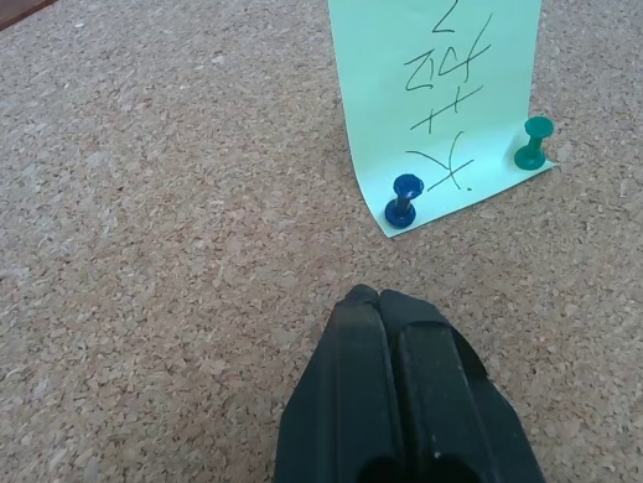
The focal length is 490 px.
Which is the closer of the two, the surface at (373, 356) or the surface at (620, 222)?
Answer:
surface at (373, 356)
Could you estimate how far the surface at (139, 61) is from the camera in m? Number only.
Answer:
0.166
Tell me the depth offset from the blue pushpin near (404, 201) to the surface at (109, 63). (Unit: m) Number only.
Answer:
0.052
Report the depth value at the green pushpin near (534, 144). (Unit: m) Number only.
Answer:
0.123
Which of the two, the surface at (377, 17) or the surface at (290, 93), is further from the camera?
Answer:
surface at (290, 93)
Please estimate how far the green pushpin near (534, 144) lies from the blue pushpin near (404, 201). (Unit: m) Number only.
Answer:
0.039
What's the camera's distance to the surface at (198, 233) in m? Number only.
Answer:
0.121
